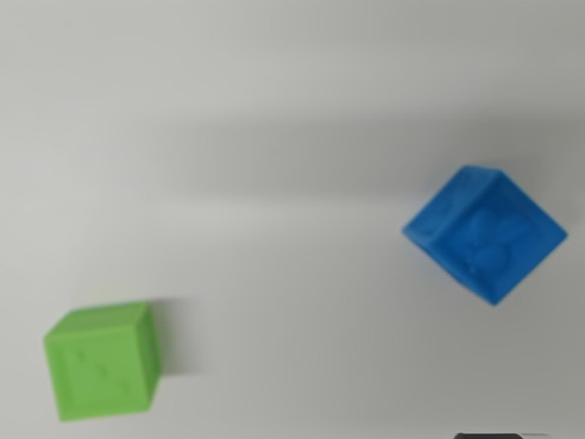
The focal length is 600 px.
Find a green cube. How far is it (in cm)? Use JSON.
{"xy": [101, 350], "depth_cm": 35.0}
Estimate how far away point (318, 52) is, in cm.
36.0
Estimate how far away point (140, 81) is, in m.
0.37
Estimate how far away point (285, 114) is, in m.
0.37
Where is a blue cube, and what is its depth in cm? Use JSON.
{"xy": [482, 226], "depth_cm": 33.0}
